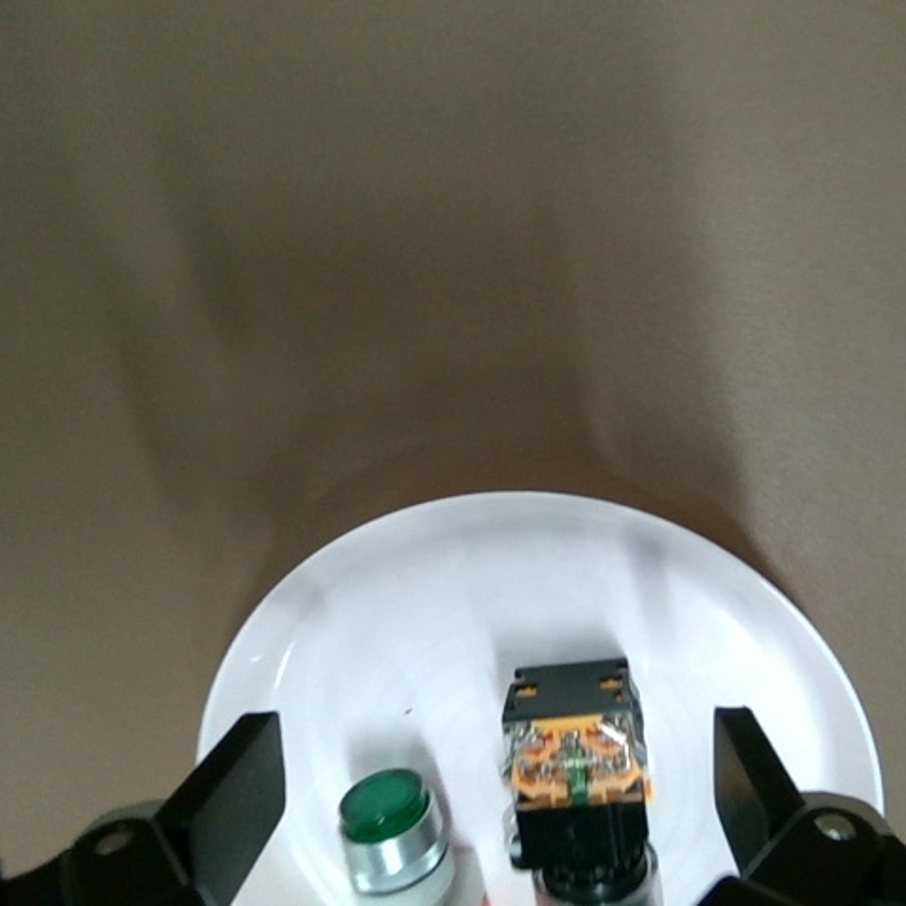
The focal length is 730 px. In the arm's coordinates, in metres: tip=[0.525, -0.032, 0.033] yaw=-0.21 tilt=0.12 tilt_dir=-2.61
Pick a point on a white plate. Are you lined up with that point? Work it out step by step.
White plate: at (384, 650)
Where the gripper would land: (517, 647)
Error right in the picture ~ -0.038 m
Error up in the picture ~ -0.001 m
Picture right, in the arm's axes = (cos(yaw), sin(yaw)) = (cos(-0.21), sin(-0.21)) = (0.978, -0.208)
Picture up, in the arm's axes = (-sin(yaw), cos(yaw)) = (0.208, 0.978)
Move = error right * picture right + error up * picture up = -0.038 * (0.978, -0.208) + (-0.001) * (0.208, 0.978) = (-0.037, 0.007) m
New position = tip + move = (0.525, -0.032) + (-0.037, 0.007) = (0.488, -0.025) m
Length of the move = sqrt((-0.037)**2 + 0.007**2) = 0.038 m
Lined up (within 0.02 m)? 0.038 >= 0.02, so no
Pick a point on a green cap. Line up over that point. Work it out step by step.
Green cap: at (384, 806)
Where the gripper would land: (517, 647)
Error right in the picture ~ -0.034 m
Error up in the picture ~ -0.037 m
Picture right, in the arm's axes = (cos(yaw), sin(yaw)) = (cos(-0.21), sin(-0.21)) = (0.978, -0.208)
Picture up, in the arm's axes = (-sin(yaw), cos(yaw)) = (0.208, 0.978)
Move = error right * picture right + error up * picture up = -0.034 * (0.978, -0.208) + (-0.037) * (0.208, 0.978) = (-0.041, -0.029) m
New position = tip + move = (0.525, -0.032) + (-0.041, -0.029) = (0.484, -0.061) m
Length of the move = sqrt((-0.041)**2 + (-0.029)**2) = 0.050 m
Lined up before moving (within 0.02 m)? 0.050 >= 0.02, so no
